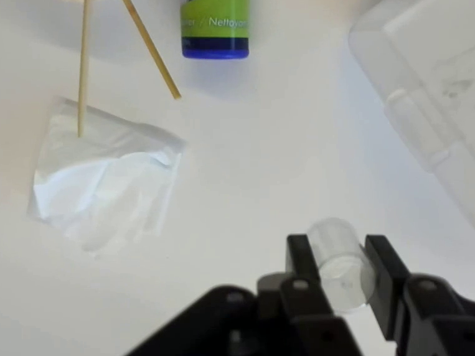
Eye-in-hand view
Of the white tissue located at (106, 169) and the blue bottle located at (216, 33), the lower depth value goes to the blue bottle.
A grasp on the white tissue located at (106, 169) requires a jaw opening of about one hundred thirteen millimetres.
The white table located at (238, 188) appears at a camera distance of four hundred five millimetres.
